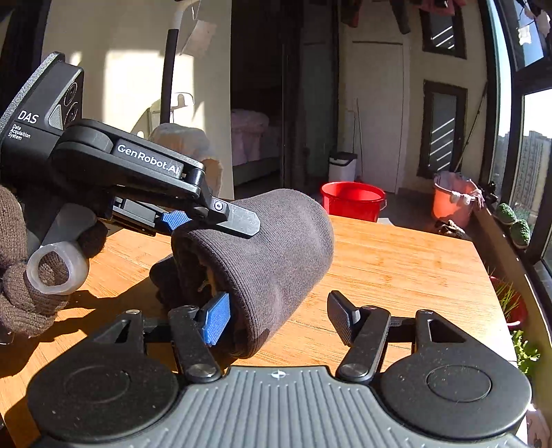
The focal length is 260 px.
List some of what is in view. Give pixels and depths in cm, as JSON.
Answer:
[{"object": "wooden table", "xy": [396, 261], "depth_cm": 32.8}]

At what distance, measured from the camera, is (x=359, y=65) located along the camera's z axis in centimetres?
201.0

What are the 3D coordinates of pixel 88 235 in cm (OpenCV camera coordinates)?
(-11.0, 0.0, 12.0)

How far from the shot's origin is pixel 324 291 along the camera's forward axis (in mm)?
279

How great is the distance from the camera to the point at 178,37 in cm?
50.0

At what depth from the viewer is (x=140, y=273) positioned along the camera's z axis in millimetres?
302

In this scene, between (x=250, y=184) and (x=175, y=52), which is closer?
(x=175, y=52)

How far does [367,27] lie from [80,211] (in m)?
2.758

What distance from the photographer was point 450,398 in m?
0.039

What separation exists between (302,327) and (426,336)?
174mm

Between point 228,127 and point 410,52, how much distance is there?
2.051 meters

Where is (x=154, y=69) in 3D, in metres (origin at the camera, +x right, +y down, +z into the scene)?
(-0.398, -0.525, 0.626)

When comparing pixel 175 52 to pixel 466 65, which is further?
pixel 466 65

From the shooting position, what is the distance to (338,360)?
195 mm

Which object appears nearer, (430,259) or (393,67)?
(430,259)

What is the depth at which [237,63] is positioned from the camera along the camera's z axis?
1516 mm

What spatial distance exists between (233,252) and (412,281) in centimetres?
24.3

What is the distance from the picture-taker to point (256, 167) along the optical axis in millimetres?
2344
